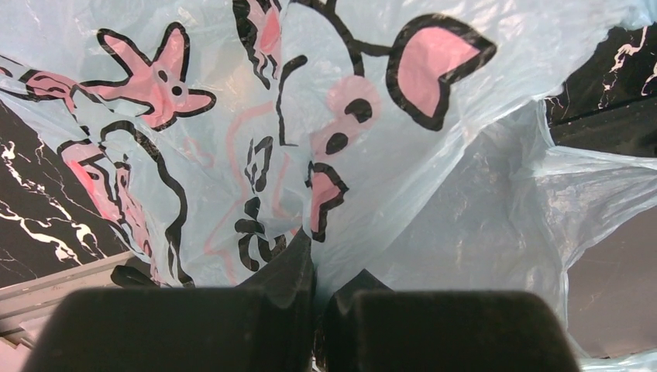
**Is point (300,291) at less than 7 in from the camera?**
yes

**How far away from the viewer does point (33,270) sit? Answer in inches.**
15.3 in

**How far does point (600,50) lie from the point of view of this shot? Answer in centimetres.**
28.7 cm

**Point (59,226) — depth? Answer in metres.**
0.356 m

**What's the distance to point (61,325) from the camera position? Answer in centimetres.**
3.2 cm

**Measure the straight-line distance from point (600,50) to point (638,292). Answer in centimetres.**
40.0 cm

